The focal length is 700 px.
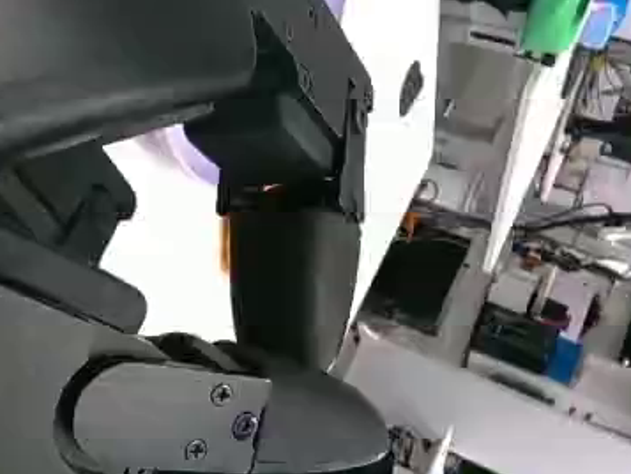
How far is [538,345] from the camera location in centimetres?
492.9

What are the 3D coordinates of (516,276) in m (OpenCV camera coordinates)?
(1.438, 0.291, 5.095)

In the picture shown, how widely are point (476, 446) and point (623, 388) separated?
6.984 ft

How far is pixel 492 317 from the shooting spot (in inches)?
198.96

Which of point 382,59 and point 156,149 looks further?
point 382,59

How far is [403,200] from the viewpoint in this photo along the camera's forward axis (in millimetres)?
885

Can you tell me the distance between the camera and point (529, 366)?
4.924 meters

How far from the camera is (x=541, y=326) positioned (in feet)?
16.245

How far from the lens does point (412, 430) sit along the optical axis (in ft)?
10.642

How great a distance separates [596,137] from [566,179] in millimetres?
717

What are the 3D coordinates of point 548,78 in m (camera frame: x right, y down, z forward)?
(0.417, -0.284, 1.293)

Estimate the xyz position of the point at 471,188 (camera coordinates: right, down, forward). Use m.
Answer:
(0.560, -0.175, 2.585)

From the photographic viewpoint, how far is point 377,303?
278.1 cm

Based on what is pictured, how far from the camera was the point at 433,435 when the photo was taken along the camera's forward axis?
320.6cm

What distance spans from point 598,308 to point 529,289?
0.486 m

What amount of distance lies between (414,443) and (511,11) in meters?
2.531

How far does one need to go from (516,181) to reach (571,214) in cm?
121.3

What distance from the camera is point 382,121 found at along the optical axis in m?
0.691

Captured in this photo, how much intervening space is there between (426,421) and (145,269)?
3052 mm
